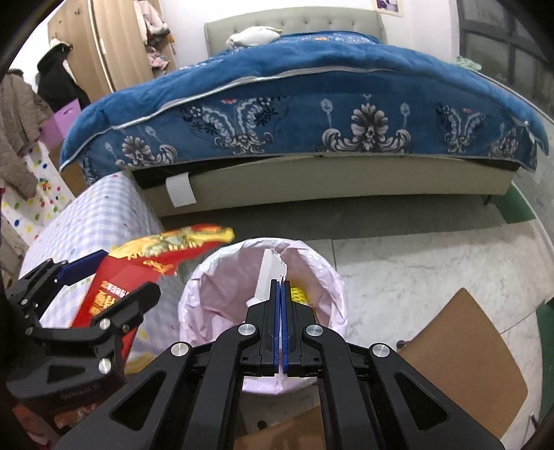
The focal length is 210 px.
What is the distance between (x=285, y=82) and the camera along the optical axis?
341 mm

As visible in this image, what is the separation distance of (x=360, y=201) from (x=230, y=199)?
499 mm

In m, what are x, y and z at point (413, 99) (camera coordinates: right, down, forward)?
(0.298, -0.304, 0.334)

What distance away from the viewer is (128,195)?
416mm

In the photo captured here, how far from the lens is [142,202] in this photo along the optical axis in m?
0.493

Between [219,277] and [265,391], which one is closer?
[265,391]

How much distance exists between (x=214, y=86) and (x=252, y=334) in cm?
45.0

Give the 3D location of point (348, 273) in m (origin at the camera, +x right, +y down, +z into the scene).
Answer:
(0.208, 0.115, 0.617)

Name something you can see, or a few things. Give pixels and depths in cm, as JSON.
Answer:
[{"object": "pink-lined bin", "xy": [222, 287], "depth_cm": 39.5}]

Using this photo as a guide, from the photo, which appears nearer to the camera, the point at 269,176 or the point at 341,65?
the point at 341,65

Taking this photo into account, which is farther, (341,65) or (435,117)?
(435,117)

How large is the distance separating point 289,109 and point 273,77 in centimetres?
8.1

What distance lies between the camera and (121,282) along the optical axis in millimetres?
129

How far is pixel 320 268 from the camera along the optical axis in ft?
1.101

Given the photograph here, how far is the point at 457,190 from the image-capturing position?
56.1 cm

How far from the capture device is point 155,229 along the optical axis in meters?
0.517

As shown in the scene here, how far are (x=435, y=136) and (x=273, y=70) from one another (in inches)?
16.71

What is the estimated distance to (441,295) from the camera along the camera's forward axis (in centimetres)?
50.8
